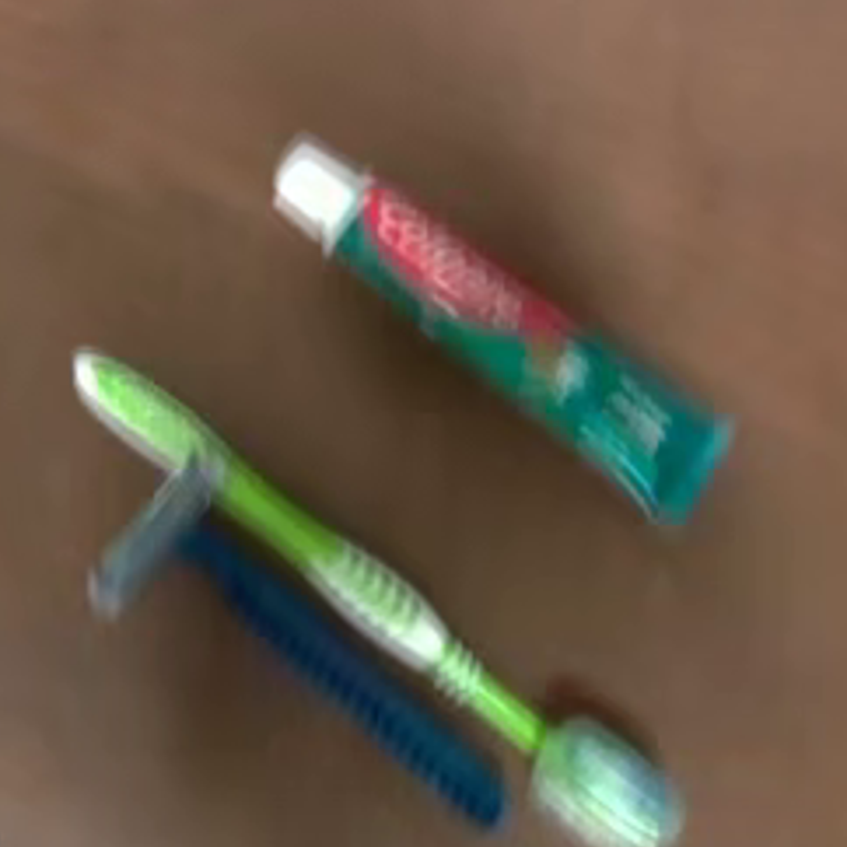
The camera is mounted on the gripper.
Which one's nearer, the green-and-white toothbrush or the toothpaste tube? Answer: The green-and-white toothbrush
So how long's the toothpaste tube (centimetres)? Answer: 14.6 cm
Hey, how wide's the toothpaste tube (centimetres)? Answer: 2.6 cm
